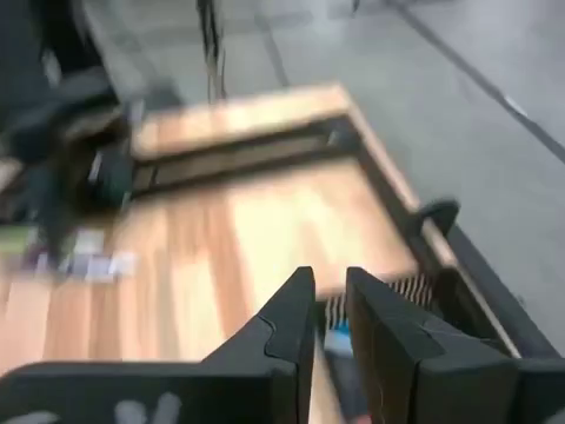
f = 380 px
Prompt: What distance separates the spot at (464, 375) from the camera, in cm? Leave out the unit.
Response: 4.6

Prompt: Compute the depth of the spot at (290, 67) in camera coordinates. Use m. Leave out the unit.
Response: 2.239

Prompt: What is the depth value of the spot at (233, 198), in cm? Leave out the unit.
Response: 50.2

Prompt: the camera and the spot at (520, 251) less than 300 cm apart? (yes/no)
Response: Yes.

